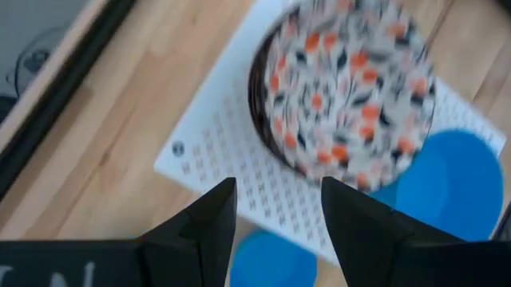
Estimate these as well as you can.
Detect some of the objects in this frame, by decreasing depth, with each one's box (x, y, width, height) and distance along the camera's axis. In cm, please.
blue plastic bowl: [230, 231, 87, 56], 37.0 cm
blue plastic bowl: [395, 130, 108, 112], 26.2 cm
white perforated board: [155, 0, 350, 264], 21.5 cm
round floral patterned plate: [249, 0, 186, 191], 18.1 cm

